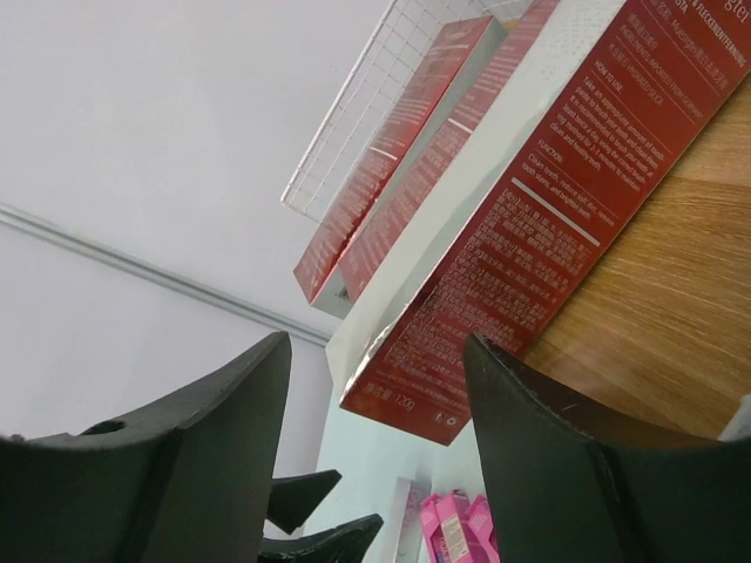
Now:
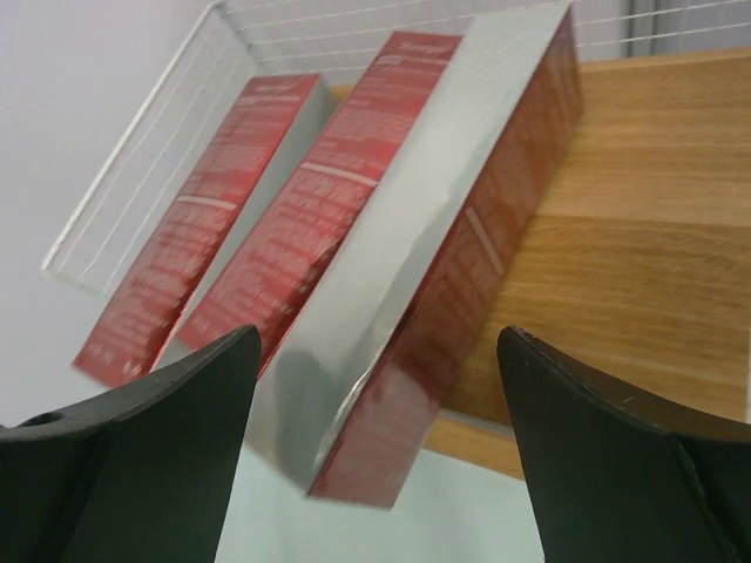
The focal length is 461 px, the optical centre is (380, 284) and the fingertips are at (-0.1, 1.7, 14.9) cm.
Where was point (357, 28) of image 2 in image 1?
out of view
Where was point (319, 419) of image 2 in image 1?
[361, 351]
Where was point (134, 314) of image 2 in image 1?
[324, 241]
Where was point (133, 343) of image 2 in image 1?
[319, 263]
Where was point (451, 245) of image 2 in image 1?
[489, 217]
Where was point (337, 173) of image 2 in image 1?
[465, 129]
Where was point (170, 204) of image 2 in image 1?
[366, 150]
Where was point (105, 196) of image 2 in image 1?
[321, 147]
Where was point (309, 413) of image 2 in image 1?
[359, 344]
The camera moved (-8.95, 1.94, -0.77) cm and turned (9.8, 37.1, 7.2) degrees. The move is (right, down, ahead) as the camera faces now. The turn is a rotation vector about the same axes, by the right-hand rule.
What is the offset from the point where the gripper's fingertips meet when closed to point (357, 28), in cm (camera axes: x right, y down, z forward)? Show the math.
In image 1: out of view, so can't triangulate
Depth ~ 28.3 cm
Right of the camera ~ -1.4 cm
Down from the camera ~ -15.9 cm
Offset = (right, down, depth) - fingertips = (-1.4, -15.9, 28.3) - (-0.1, 1.7, 14.9) = (-1.3, -17.6, 13.4) cm
If I closed now, would that point be between the fingertips? no
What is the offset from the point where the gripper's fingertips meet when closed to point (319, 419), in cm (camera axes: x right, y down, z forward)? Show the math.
In image 1: (361, 351)
Lens distortion: small
With the camera's turn undone = (361, 351) rotated by (-9.8, -37.1, -7.2) degrees = (10, 497)
Disparity in x = 10 - 319 = -309 px
Pixels from centre = 10 - 380 = -370 px
Depth = (focal length * move right - pixels from centre * move ahead) / disparity = (461 * (-8.95) - (-370) * (-0.77)) / (-309) = (-4125.95 - 284.9) / (-309) = -4410.85 / (-309) = 14.3 cm
Right of the camera = (x - centre x) * depth / focal length = (319 - 380) * 14.3 / 461 = -1.9 cm
Down from the camera = (y - centre y) * depth / focal length = (419 - 284) * 14.3 / 461 = 4.2 cm
Offset = (right, down, depth) - fingertips = (-1.9, 4.2, 14.3) - (-0.1, 1.7, 14.9) = (-1.8, 2.5, -0.6) cm
If I closed now, would that point be between the fingertips? maybe
